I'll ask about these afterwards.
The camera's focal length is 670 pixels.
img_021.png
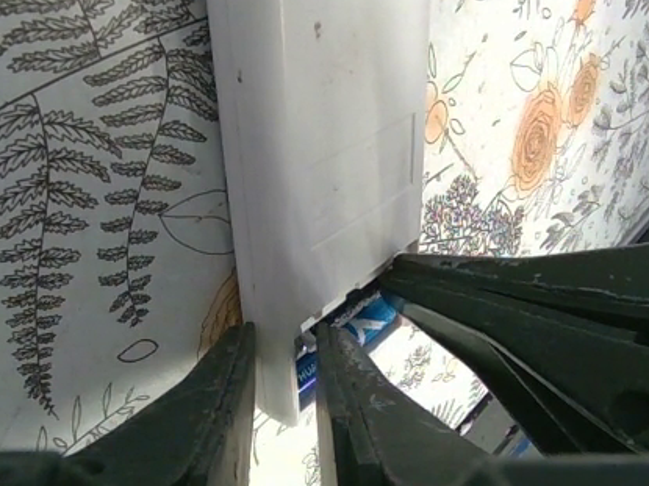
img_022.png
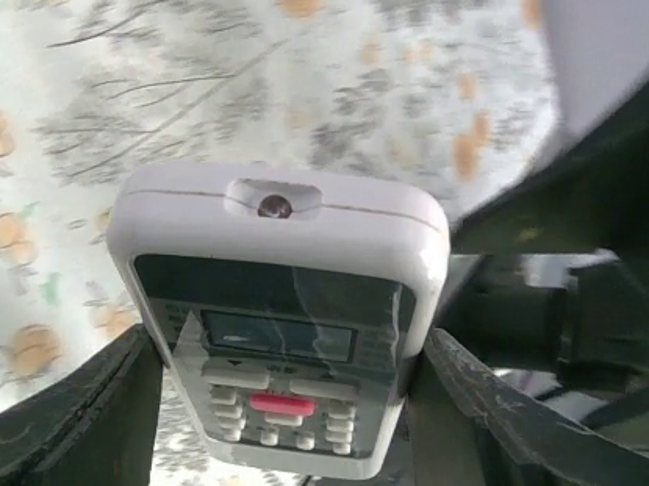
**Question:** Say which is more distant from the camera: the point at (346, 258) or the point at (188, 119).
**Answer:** The point at (188, 119)

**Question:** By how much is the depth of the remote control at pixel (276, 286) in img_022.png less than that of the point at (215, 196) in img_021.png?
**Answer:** 29 mm

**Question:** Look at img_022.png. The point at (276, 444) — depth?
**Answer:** ~172 mm

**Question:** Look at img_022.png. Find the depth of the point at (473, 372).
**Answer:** ~111 mm

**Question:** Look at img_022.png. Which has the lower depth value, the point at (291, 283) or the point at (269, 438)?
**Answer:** The point at (291, 283)

